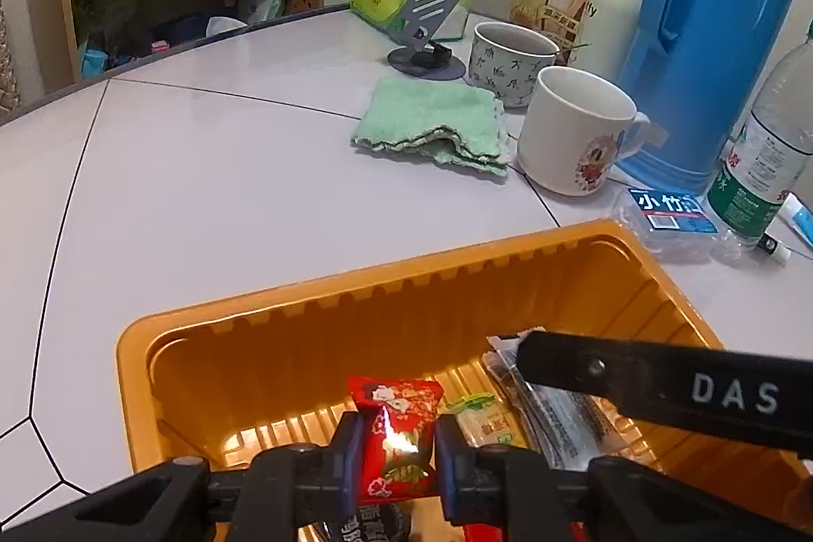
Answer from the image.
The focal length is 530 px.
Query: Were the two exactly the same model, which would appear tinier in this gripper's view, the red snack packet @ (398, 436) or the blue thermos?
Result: the blue thermos
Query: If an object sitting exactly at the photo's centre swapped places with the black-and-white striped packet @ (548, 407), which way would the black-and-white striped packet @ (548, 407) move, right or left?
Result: left
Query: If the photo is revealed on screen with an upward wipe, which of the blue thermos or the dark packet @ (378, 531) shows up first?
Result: the dark packet
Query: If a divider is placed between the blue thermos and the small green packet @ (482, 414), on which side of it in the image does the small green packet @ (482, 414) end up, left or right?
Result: left
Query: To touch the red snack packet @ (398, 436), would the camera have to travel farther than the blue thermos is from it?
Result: no
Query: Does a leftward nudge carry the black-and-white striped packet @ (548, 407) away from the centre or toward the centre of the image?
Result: toward the centre
